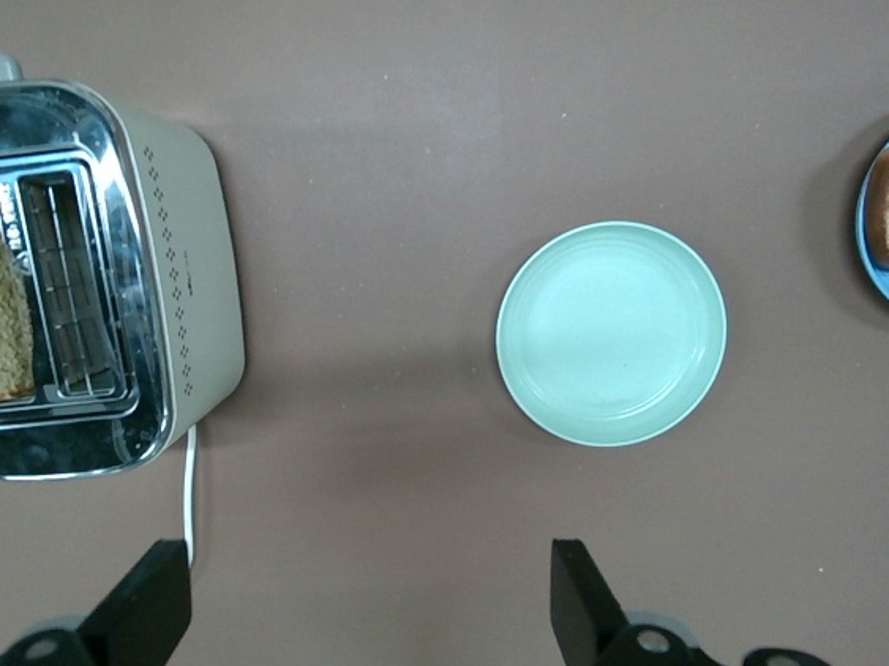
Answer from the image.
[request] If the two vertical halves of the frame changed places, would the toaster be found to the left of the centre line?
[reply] No
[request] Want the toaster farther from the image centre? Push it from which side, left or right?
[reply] Right
